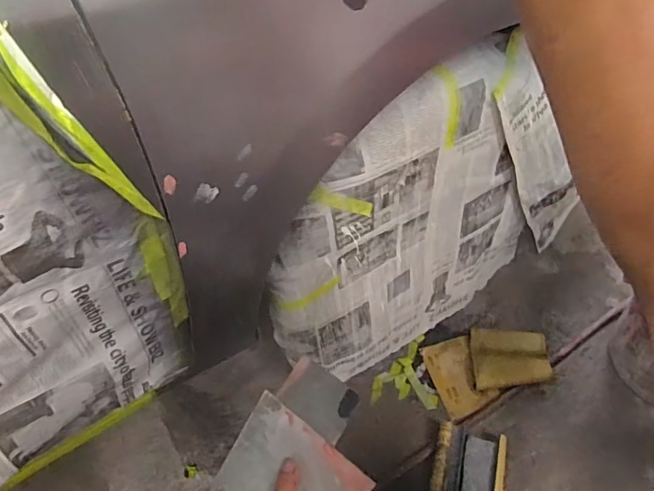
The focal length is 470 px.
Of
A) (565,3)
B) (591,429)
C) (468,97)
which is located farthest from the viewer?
(591,429)

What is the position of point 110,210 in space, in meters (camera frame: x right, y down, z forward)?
(-0.180, -0.029, 0.387)

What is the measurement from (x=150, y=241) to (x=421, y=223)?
0.422 meters

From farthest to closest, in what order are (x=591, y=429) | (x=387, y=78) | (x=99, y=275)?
(x=591, y=429), (x=387, y=78), (x=99, y=275)

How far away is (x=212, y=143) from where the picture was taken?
429mm

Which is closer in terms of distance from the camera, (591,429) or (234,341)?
(234,341)

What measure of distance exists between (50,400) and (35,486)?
0.491 meters

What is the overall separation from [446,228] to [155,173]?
1.654 feet

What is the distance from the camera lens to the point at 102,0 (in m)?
0.309

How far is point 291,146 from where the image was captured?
1.585 ft

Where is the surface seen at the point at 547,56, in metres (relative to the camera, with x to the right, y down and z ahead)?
(0.104, -0.089, 0.224)

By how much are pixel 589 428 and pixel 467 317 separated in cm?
28.3

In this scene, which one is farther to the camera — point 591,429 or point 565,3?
point 591,429

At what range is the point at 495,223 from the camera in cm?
85.8

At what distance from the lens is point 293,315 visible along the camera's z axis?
0.692 meters

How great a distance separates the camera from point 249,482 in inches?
18.05

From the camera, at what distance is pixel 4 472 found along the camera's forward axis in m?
0.451

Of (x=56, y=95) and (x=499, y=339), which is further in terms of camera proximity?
(x=499, y=339)

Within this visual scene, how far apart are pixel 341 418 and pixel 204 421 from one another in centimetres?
47.2

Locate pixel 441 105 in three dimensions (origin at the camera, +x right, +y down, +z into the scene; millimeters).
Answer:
(142, -174, 586)

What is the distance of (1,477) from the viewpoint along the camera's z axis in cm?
45.2

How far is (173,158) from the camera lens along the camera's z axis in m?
0.407

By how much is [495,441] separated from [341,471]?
44.5 centimetres
